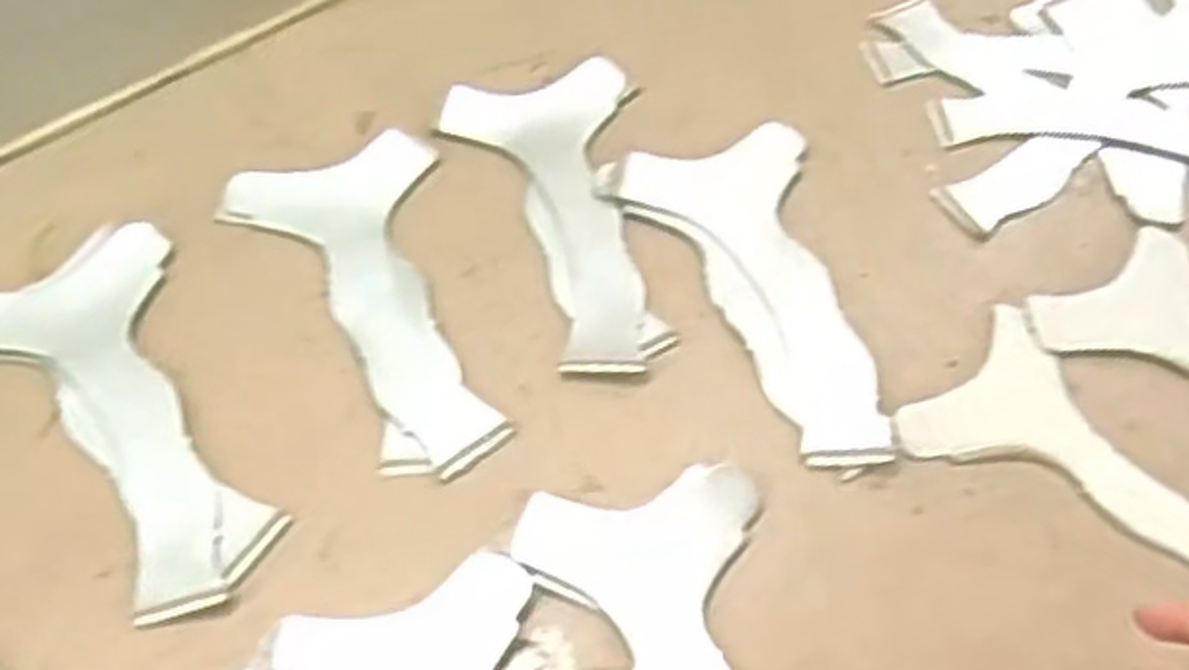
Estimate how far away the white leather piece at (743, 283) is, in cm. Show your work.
Opposite edges: (751, 130), (857, 467)
Actual span ≈ 15.4 cm
Apparent span = sqrt((857 - 751)^2 + (467 - 130)^2) = 353 px
Focal length ≈ 1200 px
Depth = focal length * actual span / apparent span = 1200 * 15.4 / 353 = 52.4 cm
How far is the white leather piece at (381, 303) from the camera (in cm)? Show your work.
Opposite edges: (354, 155), (449, 480)
Actual span ≈ 14.8 cm
Apparent span = sqrt((449 - 354)^2 + (480 - 155)^2) = 339 px
Depth = focal length * actual span / apparent span = 1200 * 14.8 / 339 = 52.4 cm
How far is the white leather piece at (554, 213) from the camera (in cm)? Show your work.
Opposite edges: (572, 69), (635, 373)
Actual span ≈ 14.3 cm
Apparent span = sqrt((635 - 572)^2 + (373 - 69)^2) = 310 px
Depth = focal length * actual span / apparent span = 1200 * 14.3 / 310 = 55.4 cm
